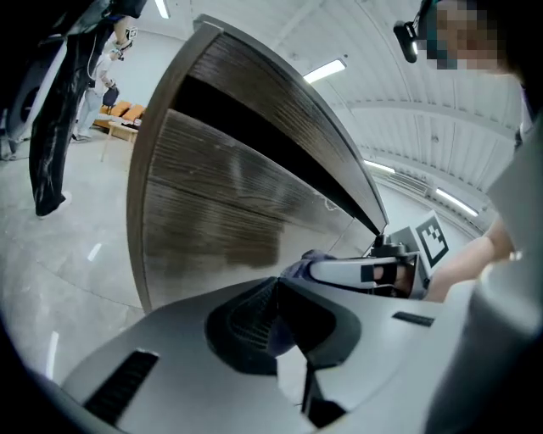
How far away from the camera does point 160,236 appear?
0.113 metres

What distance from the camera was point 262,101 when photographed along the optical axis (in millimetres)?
91

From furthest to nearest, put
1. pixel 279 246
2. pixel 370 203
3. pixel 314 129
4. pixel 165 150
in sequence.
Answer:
pixel 370 203 > pixel 279 246 > pixel 314 129 > pixel 165 150

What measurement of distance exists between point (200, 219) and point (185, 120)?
0.094 m

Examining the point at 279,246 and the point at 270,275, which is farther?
the point at 270,275

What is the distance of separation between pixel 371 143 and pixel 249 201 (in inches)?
176.92

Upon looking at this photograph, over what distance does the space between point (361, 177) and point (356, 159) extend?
4.7cm

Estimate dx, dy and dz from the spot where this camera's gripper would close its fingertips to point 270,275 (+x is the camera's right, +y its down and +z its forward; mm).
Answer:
(-14, 63, 135)

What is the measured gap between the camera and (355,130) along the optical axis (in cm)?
281.6

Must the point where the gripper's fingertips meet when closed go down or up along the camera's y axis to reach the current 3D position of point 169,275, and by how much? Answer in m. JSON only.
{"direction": "down", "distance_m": 0.029}

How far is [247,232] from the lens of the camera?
0.163m

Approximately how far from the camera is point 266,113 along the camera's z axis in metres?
0.099

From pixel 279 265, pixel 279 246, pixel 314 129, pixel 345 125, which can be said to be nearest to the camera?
pixel 314 129

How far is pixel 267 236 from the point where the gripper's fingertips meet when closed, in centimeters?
7.9

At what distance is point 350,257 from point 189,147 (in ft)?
1.829

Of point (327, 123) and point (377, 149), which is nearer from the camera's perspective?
point (327, 123)

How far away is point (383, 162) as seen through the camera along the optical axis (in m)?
3.031

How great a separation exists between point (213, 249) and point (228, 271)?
56 mm

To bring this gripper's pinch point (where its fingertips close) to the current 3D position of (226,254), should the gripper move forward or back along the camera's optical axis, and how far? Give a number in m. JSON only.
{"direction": "forward", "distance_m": 0.058}

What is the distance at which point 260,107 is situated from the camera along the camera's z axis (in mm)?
93

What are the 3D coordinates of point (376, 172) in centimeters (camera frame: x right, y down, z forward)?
(383.6, -167.0, 390.9)

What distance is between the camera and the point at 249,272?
0.212 meters

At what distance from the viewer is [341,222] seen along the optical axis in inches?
10.46

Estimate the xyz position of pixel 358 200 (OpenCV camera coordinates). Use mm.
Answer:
(182, -36, 245)

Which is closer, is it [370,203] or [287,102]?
[287,102]

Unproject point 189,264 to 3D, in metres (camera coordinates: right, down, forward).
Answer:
(-0.112, 0.064, 0.148)

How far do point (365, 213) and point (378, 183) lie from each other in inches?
210.27
